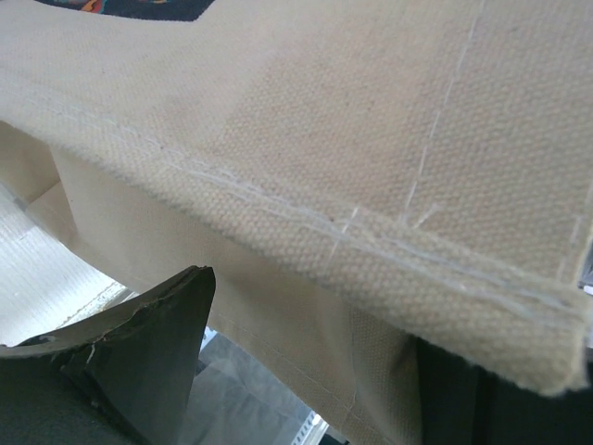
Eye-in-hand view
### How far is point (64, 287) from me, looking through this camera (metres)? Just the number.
0.236

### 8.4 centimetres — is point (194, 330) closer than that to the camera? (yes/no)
no

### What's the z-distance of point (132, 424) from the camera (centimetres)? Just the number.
7.9

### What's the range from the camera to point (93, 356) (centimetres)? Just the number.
6.3

